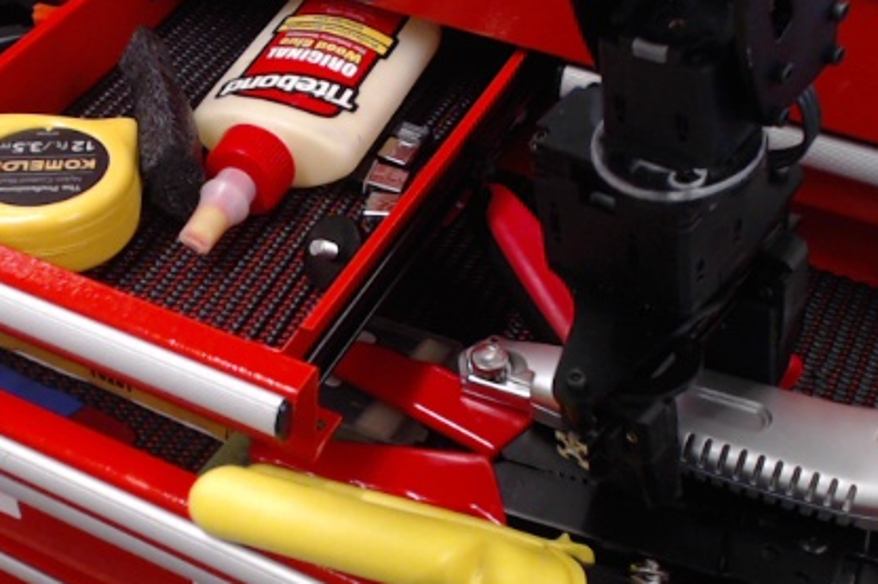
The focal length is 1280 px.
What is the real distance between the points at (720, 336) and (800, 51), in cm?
12.4
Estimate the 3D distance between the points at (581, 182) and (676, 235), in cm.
2.7
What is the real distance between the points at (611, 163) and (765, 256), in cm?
7.8
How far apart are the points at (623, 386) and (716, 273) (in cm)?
3.7
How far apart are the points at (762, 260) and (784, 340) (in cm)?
2.9
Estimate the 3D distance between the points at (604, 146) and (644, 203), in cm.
2.0
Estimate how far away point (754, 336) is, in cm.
37.4
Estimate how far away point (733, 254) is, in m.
0.324
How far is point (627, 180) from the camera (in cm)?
29.7
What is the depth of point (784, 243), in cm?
35.2
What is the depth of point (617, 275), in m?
0.331
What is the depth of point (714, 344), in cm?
39.0
